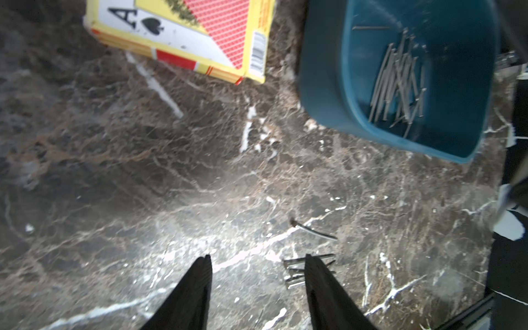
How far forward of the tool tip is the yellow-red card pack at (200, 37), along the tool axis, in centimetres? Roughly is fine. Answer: That'd be 8 centimetres.
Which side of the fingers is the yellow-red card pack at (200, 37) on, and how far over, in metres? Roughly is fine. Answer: 0.04 metres to the left, roughly.
